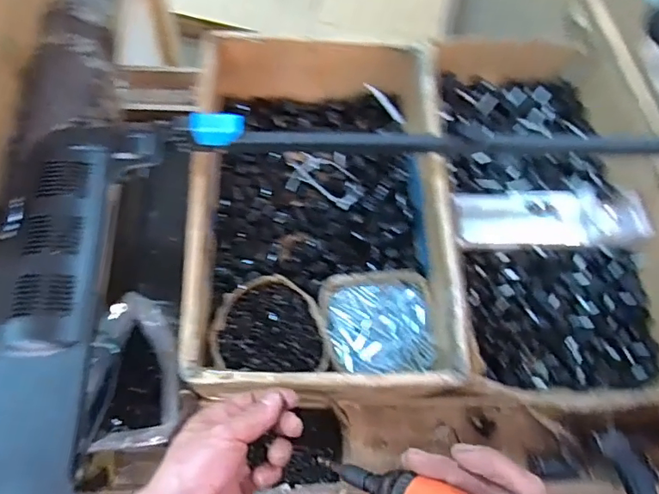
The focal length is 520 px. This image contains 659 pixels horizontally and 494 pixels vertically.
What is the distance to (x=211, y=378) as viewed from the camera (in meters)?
0.595

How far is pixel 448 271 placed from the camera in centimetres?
68.2

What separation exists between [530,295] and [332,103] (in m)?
0.453

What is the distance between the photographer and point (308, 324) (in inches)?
28.88

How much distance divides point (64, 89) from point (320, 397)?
0.571 m

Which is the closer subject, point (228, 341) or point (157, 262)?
point (228, 341)

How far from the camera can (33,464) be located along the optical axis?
0.498 meters

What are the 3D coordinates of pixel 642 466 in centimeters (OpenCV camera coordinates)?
(44.5, 31.4, 79.2)

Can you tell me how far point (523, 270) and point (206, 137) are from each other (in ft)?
1.706

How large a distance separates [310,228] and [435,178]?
22.7cm

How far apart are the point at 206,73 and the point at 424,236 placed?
40.7cm

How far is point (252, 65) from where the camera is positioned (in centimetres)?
81.1

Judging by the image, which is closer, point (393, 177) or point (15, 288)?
point (15, 288)

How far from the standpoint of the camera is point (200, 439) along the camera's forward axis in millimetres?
444

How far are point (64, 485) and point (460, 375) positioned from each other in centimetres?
43.9

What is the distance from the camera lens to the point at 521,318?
32.52 inches

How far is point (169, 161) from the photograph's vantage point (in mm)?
895

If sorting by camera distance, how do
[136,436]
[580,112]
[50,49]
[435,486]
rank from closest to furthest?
[435,486] < [136,436] < [50,49] < [580,112]

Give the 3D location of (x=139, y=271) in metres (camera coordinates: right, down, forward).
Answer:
(-0.322, 0.040, 0.861)

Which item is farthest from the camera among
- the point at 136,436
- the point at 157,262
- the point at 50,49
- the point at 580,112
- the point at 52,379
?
the point at 580,112

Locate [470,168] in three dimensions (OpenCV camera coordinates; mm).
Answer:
(239, -135, 903)

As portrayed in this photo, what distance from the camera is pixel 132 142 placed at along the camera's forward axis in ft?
2.024

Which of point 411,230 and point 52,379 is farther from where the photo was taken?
point 411,230
